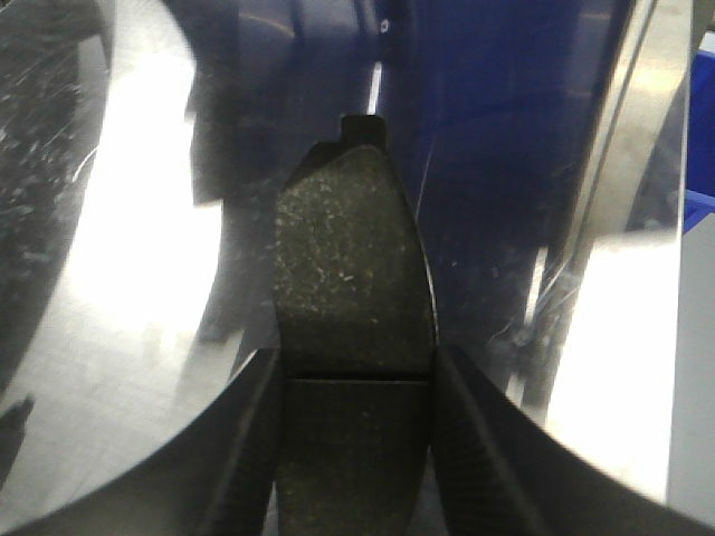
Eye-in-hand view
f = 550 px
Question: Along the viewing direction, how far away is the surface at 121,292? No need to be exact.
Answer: Its depth is about 33 centimetres.

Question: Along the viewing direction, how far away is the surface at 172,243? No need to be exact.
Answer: Its depth is about 35 centimetres.

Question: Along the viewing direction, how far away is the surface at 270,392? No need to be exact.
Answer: Its depth is about 10 centimetres.

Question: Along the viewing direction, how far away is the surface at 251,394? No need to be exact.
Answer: Its depth is about 9 centimetres.

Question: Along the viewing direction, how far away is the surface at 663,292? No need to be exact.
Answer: Its depth is about 30 centimetres.

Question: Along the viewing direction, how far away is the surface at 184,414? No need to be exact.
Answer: Its depth is about 28 centimetres.

